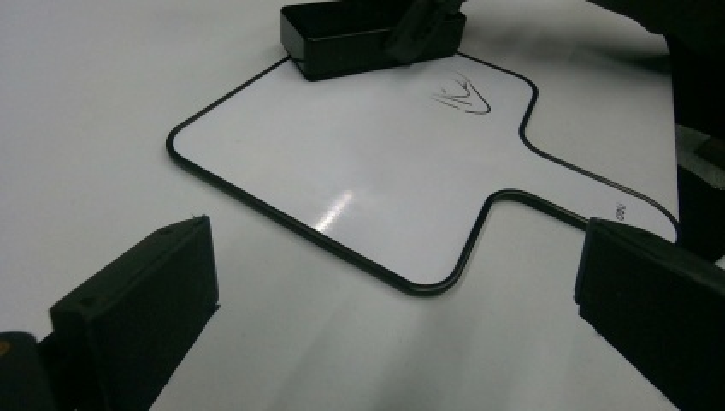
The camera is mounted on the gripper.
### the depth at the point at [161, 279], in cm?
7cm

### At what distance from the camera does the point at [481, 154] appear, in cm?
21cm

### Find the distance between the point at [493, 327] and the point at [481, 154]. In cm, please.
10cm

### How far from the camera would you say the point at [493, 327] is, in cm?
15cm

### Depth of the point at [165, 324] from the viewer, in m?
0.07m

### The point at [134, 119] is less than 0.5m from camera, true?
yes

